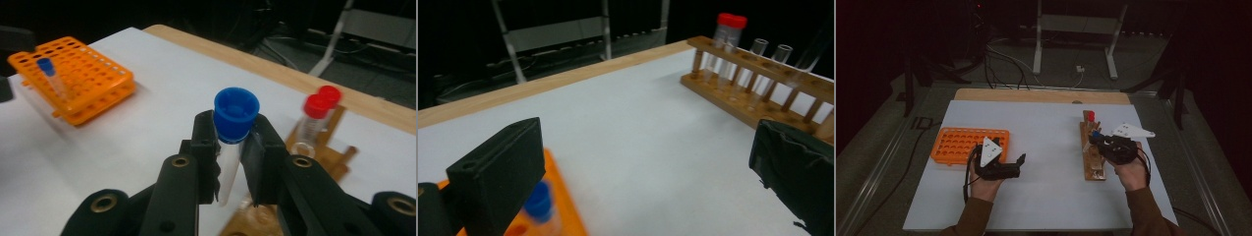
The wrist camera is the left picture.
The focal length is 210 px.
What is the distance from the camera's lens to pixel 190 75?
43.8 cm

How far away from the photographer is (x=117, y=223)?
0.05 meters

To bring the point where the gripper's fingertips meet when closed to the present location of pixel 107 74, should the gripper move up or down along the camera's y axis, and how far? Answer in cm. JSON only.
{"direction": "up", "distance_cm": 8.1}

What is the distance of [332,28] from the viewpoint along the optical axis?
6.009 ft

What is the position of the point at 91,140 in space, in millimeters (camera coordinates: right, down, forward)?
(-176, 34, 322)

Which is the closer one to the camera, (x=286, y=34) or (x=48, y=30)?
(x=48, y=30)

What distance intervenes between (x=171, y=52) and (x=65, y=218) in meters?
0.39

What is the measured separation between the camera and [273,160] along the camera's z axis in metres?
0.07

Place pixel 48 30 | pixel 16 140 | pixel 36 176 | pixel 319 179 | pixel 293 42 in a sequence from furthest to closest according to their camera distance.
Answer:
pixel 293 42
pixel 48 30
pixel 16 140
pixel 36 176
pixel 319 179

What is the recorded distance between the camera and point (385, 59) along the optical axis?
1.61 m

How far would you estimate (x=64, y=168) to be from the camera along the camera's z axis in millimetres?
288

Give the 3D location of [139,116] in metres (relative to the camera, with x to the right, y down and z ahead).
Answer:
(-0.113, -0.002, 0.357)

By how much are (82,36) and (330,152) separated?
1186 millimetres

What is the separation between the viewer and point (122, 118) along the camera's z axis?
0.35 metres

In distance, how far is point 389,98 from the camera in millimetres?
1316

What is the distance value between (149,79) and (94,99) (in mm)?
131

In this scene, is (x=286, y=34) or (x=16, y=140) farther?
(x=286, y=34)

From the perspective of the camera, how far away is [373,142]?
308 mm

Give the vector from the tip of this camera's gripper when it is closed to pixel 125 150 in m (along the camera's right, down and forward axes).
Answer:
(-0.128, 0.041, 0.195)

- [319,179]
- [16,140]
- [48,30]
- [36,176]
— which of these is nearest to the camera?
[319,179]

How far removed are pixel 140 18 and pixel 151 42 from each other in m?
0.96

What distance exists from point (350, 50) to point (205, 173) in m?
2.05

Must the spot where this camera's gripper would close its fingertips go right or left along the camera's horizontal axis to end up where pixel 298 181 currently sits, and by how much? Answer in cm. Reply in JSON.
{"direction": "right", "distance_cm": 1.7}

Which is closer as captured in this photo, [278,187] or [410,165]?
[278,187]

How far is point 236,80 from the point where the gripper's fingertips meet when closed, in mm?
321

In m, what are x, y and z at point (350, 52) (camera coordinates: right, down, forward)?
(1.126, -0.512, 1.665)

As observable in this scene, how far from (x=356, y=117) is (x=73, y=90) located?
457mm
